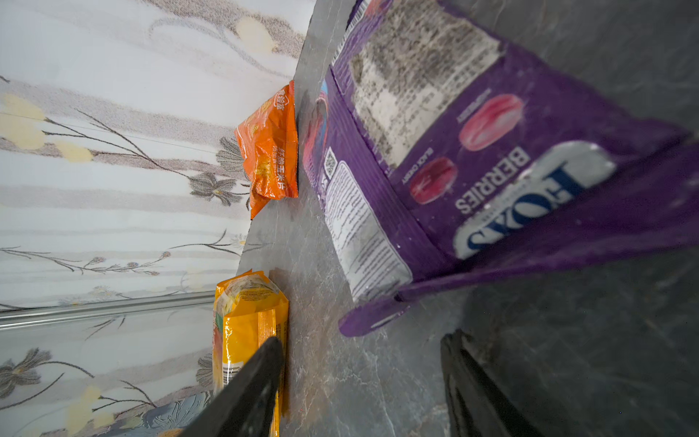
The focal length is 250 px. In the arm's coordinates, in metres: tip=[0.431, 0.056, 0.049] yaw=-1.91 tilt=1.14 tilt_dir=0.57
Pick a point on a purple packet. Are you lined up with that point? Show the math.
Purple packet: at (457, 141)
Going straight down, the gripper lands at: (430, 335)
Offset right in the image ≈ 0.040 m
Offset up in the image ≈ 0.068 m
Image right, in the arm's axes = (cos(yaw), sin(yaw)) = (cos(-1.91), sin(-1.91)) = (-0.333, -0.943)
Image up, in the arm's axes = (-sin(yaw), cos(yaw)) = (0.943, -0.333)
Move = offset right · image right + offset up · image up = 0.040 · (-0.333, -0.943) + 0.068 · (0.943, -0.333) = (0.051, -0.060) m
New position = tip + move = (0.431, 0.056) + (0.051, -0.060) = (0.482, -0.004) m
Distance to move = √(0.051² + (-0.060)²) = 0.079 m
Lined up (within 0.02 m)? 0.079 ≥ 0.02, so no
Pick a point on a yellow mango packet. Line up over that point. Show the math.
Yellow mango packet: at (251, 305)
Going straight down, the gripper lands at: (430, 335)
Offset right in the image ≈ -0.213 m
Offset up in the image ≈ -0.023 m (as if seen from straight overhead; perspective puts the point's pixel above the landing spot)
Image right, in the arm's axes = (cos(yaw), sin(yaw)) = (cos(-1.91), sin(-1.91)) = (-0.333, -0.943)
Image up, in the arm's axes = (-sin(yaw), cos(yaw)) = (0.943, -0.333)
Move = offset right · image right + offset up · image up = -0.213 · (-0.333, -0.943) + (-0.023) · (0.943, -0.333) = (0.049, 0.209) m
New position = tip + move = (0.431, 0.056) + (0.049, 0.209) = (0.480, 0.265) m
Distance to move = √(0.049² + 0.209²) = 0.215 m
Already lined up (within 0.02 m)? 0.215 ≥ 0.02, so no
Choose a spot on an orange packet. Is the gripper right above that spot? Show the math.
Orange packet: at (268, 135)
Going straight down, the gripper lands at: (430, 335)
Offset right in the image ≈ -0.203 m
Offset up in the image ≈ 0.157 m
Image right, in the arm's axes = (cos(yaw), sin(yaw)) = (cos(-1.91), sin(-1.91)) = (-0.333, -0.943)
Image up, in the arm's axes = (-sin(yaw), cos(yaw)) = (0.943, -0.333)
Move = offset right · image right + offset up · image up = -0.203 · (-0.333, -0.943) + 0.157 · (0.943, -0.333) = (0.216, 0.139) m
New position = tip + move = (0.431, 0.056) + (0.216, 0.139) = (0.647, 0.195) m
Distance to move = √(0.216² + 0.139²) = 0.257 m
Lined up (within 0.02 m)? 0.257 ≥ 0.02, so no
